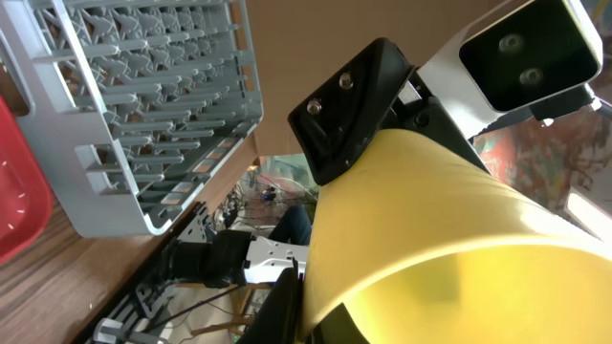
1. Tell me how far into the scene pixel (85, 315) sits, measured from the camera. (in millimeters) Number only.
383
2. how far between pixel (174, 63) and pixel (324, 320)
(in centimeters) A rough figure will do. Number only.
55
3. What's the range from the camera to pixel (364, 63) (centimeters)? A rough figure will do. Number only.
14
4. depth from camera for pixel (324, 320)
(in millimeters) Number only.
62
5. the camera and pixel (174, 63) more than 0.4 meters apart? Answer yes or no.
yes
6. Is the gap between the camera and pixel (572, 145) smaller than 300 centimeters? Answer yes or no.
yes
